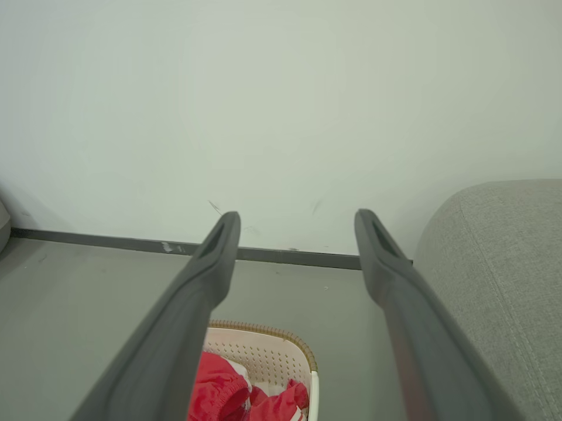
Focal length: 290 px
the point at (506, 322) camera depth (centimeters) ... 24.1
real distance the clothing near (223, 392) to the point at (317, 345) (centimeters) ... 21.9
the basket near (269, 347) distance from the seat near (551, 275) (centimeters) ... 37.8
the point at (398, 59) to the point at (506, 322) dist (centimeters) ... 38.8
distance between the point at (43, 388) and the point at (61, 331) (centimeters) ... 13.6
